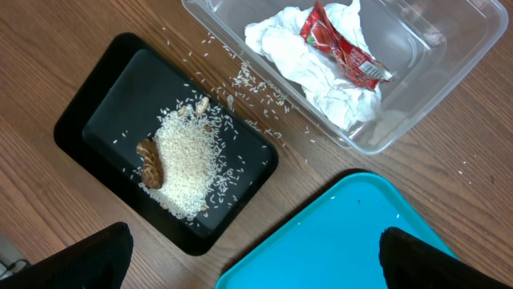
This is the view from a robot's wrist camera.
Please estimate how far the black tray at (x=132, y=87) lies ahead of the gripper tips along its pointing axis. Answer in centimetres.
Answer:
Depth-wise, along the approach, the black tray at (x=132, y=87) lies in front of the fingers by 30 centimetres.
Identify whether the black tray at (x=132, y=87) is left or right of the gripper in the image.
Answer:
In this image, the black tray at (x=132, y=87) sits on the gripper's left.
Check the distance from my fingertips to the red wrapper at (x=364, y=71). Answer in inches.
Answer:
Straight-line range from the fingertips to the red wrapper at (x=364, y=71): 11 inches.
